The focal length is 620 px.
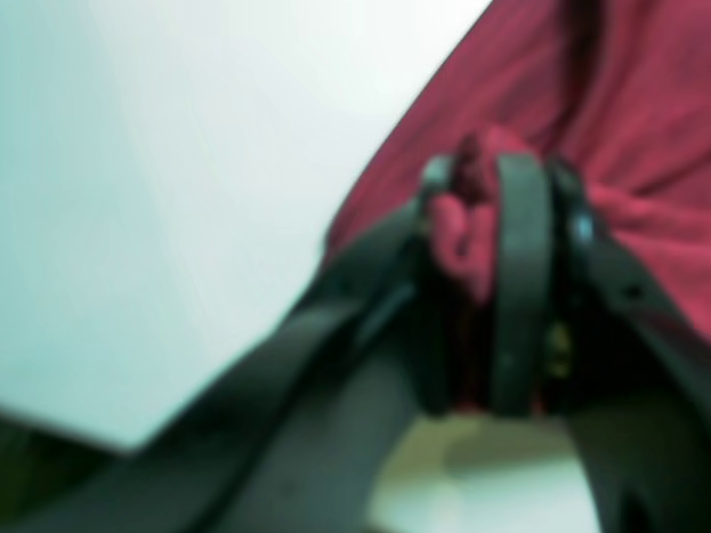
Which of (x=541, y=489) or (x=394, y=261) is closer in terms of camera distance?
(x=394, y=261)

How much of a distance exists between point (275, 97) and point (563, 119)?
81 millimetres

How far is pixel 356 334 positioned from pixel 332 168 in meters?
0.102

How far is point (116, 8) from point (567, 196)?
0.480ft

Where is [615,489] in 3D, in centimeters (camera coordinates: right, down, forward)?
(3.7, 3.2, 8.4)

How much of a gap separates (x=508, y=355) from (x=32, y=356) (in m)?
0.140

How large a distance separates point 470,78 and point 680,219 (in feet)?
0.233

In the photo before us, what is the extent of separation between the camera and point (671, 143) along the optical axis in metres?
0.159

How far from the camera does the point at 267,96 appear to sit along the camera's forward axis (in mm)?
180

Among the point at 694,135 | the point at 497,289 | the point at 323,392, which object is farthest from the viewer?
the point at 694,135

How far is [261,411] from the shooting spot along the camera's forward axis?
0.068 meters

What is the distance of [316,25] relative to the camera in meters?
0.178

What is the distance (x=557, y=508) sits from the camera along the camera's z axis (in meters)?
0.167

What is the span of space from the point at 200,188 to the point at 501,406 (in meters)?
0.112

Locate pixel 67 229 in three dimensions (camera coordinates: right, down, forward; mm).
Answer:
(-75, -10, 187)

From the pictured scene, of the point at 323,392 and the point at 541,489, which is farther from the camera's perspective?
the point at 541,489

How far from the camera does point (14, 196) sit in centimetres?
18.9

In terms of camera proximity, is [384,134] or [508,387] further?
[384,134]

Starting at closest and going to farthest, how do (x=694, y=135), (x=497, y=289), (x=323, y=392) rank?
1. (x=323, y=392)
2. (x=497, y=289)
3. (x=694, y=135)

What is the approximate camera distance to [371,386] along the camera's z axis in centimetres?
8.7

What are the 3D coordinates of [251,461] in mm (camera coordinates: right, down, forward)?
(-9, 18, 63)

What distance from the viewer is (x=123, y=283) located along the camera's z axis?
0.605 ft

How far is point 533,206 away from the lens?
0.096 metres
